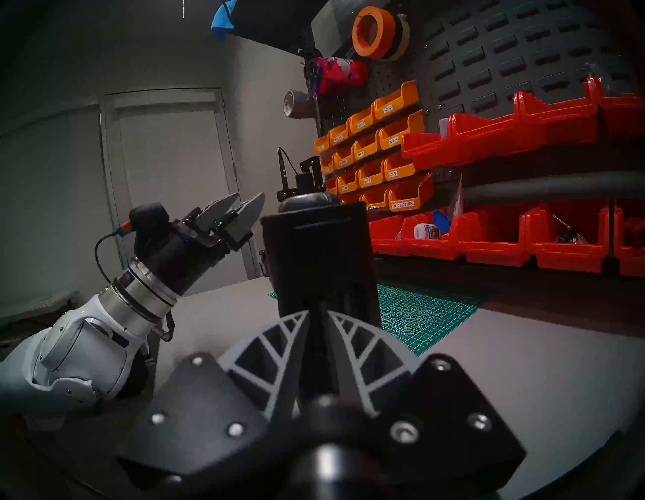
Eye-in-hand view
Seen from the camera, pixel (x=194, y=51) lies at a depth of 1.96 m.
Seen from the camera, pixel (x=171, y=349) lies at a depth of 0.42 m.
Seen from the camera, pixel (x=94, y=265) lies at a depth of 1.76 m.
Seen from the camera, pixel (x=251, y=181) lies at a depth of 2.08 m.
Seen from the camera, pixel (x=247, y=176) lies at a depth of 2.14 m.
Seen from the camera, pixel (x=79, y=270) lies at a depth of 1.70 m.
